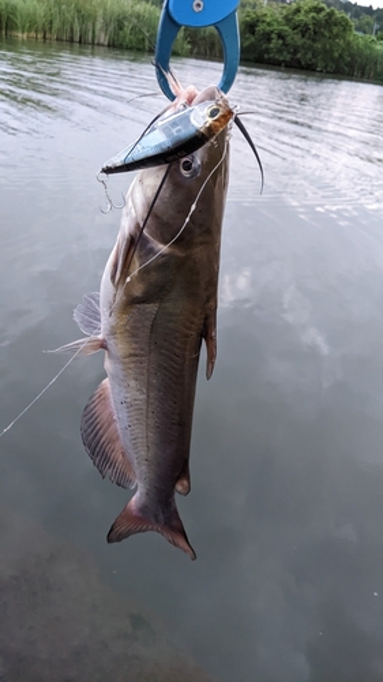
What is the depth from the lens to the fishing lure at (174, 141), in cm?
26.2
